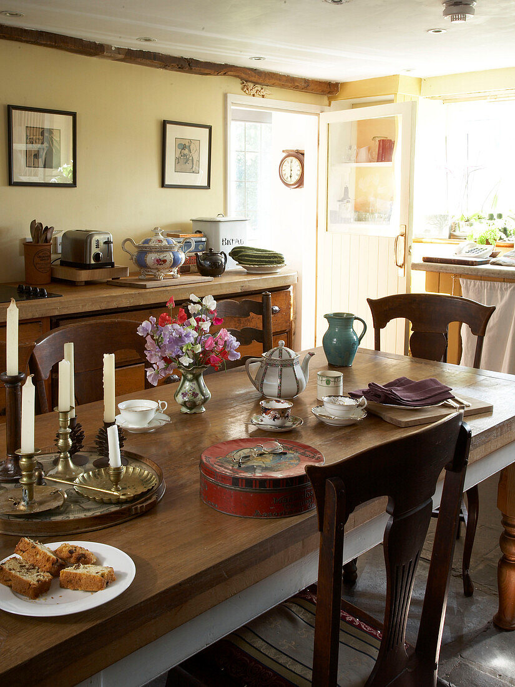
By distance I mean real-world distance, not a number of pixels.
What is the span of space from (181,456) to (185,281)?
2.12 meters

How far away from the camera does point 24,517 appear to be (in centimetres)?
112

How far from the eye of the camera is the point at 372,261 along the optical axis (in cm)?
477

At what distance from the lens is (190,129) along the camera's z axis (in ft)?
13.4

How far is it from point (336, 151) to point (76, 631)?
14.9 ft

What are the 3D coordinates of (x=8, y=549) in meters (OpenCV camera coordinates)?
(-0.39, 0.32, 1.03)

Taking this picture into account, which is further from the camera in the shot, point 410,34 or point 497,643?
point 410,34

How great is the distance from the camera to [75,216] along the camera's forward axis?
3621 millimetres

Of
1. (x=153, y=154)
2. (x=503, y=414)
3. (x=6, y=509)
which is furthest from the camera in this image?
(x=153, y=154)

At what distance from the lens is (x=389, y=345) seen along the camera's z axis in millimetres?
4812

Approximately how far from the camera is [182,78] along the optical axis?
402cm

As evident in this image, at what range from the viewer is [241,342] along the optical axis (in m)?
2.34

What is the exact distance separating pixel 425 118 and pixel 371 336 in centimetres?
179

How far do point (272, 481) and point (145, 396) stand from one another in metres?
0.81

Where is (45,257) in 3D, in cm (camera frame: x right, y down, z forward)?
(-106, -43, 329)

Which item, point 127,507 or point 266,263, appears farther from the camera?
point 266,263

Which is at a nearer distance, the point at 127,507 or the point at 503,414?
the point at 127,507

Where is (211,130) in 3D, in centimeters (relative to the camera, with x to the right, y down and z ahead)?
(-29, -137, 422)

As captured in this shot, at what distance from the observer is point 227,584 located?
3.44 ft

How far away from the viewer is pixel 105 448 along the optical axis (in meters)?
1.39

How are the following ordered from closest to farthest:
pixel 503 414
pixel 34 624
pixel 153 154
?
pixel 34 624 → pixel 503 414 → pixel 153 154

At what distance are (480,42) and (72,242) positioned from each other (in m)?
2.48

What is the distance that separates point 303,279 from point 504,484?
363 cm
